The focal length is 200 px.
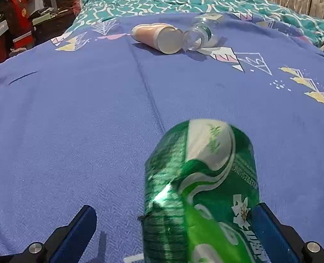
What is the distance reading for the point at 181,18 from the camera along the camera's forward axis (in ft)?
1.61

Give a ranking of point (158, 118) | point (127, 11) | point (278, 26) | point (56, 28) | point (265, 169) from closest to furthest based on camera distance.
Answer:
point (265, 169)
point (158, 118)
point (278, 26)
point (127, 11)
point (56, 28)

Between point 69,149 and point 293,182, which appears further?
point 69,149

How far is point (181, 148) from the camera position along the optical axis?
0.324ft

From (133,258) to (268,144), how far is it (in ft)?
0.52

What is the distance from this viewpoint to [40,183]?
5.72 inches

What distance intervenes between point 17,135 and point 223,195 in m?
0.23

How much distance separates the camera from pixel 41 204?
0.13m

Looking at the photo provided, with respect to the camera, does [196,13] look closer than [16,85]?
No

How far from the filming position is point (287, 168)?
0.503 ft

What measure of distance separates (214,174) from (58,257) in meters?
0.08

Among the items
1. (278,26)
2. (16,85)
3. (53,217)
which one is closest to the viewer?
(53,217)

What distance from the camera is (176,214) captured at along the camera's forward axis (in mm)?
79

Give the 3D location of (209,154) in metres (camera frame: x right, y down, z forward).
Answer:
(0.023, 0.011, 0.095)

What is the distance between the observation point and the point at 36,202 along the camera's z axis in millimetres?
132

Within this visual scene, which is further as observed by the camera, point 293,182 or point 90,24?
point 90,24

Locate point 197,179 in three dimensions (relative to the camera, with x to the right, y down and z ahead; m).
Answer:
(0.017, 0.023, 0.089)

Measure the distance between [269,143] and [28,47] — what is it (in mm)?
2089

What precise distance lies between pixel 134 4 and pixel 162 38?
0.86 metres

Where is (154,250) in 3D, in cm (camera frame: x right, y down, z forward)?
(-0.4, 5.3, 7.5)

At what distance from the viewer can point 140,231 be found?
0.12 metres

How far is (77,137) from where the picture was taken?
181 mm

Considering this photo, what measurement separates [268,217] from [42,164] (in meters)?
0.19
